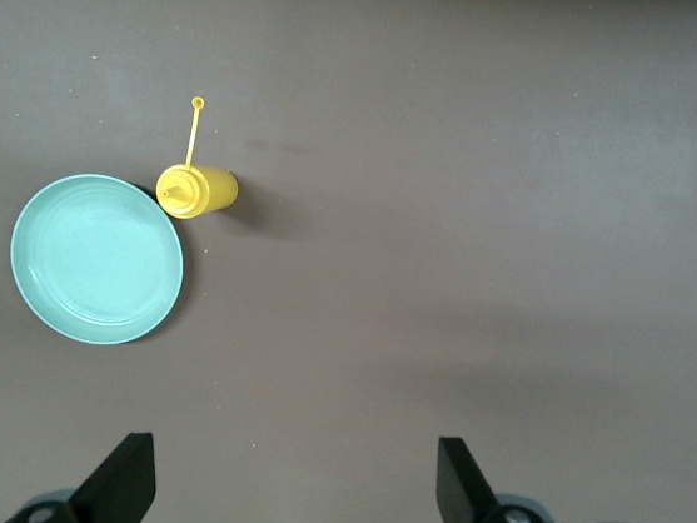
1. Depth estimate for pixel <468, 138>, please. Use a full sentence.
The distance from the camera to pixel <468, 138> comes out to 56.2 cm.
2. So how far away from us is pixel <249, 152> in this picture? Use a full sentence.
Pixel <249, 152> sits 55.5 cm from the camera.
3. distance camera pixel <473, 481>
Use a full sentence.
The picture puts pixel <473, 481> at a depth of 12.0 cm.
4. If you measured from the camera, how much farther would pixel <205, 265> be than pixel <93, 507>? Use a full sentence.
The depth of pixel <205, 265> exceeds that of pixel <93, 507> by 46.6 cm.
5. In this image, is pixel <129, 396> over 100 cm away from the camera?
No
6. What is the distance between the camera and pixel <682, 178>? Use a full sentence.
The camera sees pixel <682, 178> at a depth of 57.8 cm.
